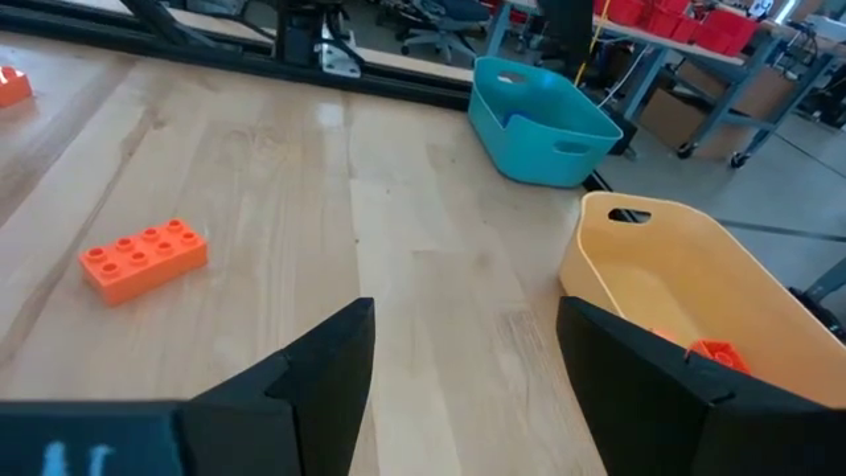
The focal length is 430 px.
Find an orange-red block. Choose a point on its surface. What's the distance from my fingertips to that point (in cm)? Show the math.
Where the fingertips would meet: pixel (467, 312), depth ~ 10.9 cm
Orange-red block: pixel (130, 265), depth ~ 25.6 cm
Ahead = object depth - fingertip depth = 25.6 - 10.9 = 14.7 cm
Right of the fingertips ~ -18.9 cm
Down from the fingertips ~ -0.3 cm
Distance = sqrt(ahead**2 + right**2 + down**2) = sqrt(14.7**2 + (-18.9)**2 + (-0.3)**2) = 23.9 cm
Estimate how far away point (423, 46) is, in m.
3.344
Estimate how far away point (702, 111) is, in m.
2.963
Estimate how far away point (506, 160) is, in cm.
48.0
